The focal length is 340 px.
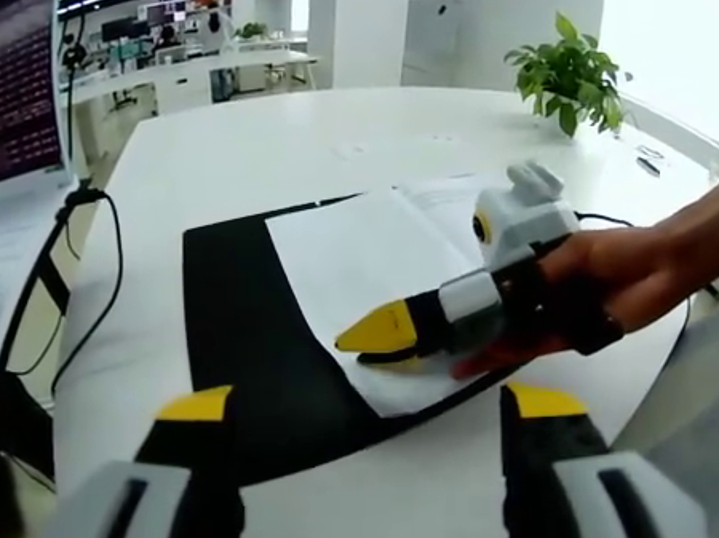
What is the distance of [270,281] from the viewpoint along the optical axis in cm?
33.4

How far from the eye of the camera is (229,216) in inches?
16.68

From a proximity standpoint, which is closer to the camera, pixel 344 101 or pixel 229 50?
pixel 344 101

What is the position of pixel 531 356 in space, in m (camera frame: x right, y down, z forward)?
(0.119, 0.064, 0.208)

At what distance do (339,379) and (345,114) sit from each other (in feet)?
2.42

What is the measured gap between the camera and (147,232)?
38.9 centimetres

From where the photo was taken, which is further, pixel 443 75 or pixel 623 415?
pixel 443 75

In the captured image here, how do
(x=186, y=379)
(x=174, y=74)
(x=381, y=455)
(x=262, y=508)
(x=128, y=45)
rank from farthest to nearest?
(x=128, y=45) → (x=174, y=74) → (x=186, y=379) → (x=381, y=455) → (x=262, y=508)

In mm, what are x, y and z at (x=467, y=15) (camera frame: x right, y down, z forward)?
(1016, -2379, 2394)

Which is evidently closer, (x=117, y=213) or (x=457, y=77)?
(x=117, y=213)

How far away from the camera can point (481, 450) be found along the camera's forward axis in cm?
20.8

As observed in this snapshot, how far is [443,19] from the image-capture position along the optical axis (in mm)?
2606

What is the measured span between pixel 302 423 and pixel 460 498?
0.12m

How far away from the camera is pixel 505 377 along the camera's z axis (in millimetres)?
255

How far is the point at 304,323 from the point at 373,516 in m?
0.17

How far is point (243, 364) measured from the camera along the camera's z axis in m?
0.26

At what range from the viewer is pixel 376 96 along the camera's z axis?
100.9cm

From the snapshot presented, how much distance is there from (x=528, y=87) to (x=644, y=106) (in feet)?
5.57

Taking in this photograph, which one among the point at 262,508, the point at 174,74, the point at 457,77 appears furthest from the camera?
the point at 457,77

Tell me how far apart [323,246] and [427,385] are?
197 mm

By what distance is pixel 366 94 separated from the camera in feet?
3.33

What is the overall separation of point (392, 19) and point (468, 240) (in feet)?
9.76

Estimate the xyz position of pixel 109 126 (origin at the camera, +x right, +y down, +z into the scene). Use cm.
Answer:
(-293.2, -155.4, 284.7)
